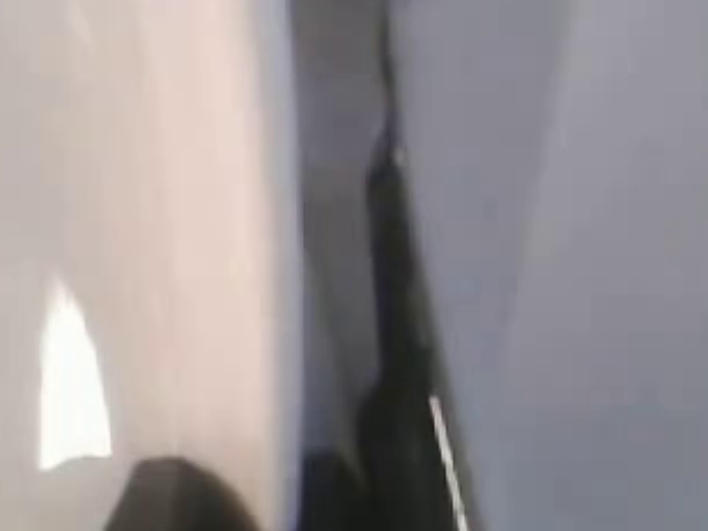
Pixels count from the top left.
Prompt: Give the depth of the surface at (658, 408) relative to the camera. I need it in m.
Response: ~0.123m

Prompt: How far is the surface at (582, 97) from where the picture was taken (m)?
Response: ~0.113m

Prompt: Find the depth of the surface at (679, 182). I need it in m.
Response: ~0.114m

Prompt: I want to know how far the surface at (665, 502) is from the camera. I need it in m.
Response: ~0.127m

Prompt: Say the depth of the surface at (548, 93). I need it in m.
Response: ~0.114m

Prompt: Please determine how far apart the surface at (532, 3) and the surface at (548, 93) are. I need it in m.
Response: ~0.009m

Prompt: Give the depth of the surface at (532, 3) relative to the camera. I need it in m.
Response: ~0.111m

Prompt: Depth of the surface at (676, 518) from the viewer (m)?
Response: ~0.127m

